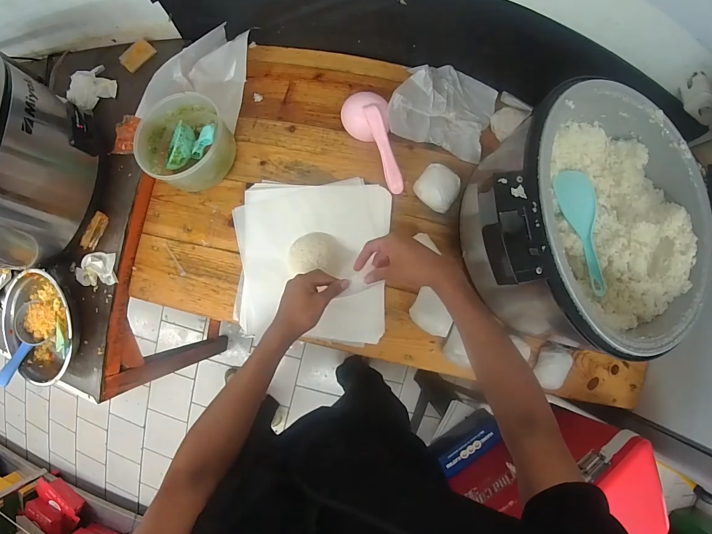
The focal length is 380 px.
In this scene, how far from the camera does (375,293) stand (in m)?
0.787

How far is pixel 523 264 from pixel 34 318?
2.850ft

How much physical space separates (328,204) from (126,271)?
0.409 meters

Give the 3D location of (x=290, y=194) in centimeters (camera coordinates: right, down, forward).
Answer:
(-12.0, -13.6, 68.8)

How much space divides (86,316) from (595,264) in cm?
90.8

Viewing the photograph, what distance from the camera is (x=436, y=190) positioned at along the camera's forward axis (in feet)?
2.137

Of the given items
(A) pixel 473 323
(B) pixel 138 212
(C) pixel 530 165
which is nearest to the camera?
(C) pixel 530 165

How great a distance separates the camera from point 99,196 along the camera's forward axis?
1.972 ft

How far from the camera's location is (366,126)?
2.162 ft

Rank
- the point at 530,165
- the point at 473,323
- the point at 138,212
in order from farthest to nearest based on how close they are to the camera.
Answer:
1. the point at 138,212
2. the point at 473,323
3. the point at 530,165

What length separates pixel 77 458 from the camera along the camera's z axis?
4.526 feet

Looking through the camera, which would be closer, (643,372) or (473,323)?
(473,323)

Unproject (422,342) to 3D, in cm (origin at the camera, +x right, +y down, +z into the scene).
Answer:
(12.6, 13.8, 68.5)

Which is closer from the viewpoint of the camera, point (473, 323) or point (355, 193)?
point (473, 323)

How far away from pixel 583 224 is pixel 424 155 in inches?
12.71

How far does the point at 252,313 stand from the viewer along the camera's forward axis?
67.0cm

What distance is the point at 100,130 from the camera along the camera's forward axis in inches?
24.37

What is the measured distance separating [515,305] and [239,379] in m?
0.499

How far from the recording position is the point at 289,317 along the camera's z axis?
1.652 ft

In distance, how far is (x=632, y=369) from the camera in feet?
2.259

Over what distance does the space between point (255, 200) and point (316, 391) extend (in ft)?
3.091

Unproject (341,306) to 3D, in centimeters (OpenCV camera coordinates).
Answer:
(-2.9, 7.9, 75.4)
